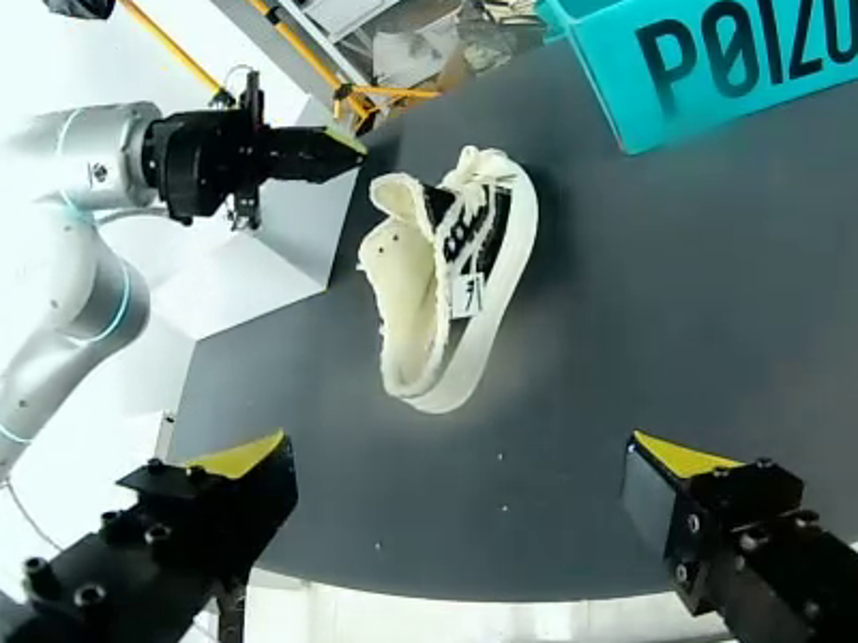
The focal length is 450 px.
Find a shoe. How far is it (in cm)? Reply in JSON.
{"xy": [449, 271], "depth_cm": 34.0}
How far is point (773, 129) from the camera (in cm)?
32.9
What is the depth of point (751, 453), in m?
0.229
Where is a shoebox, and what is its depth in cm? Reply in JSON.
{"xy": [751, 20], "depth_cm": 27.2}
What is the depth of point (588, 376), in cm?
32.3
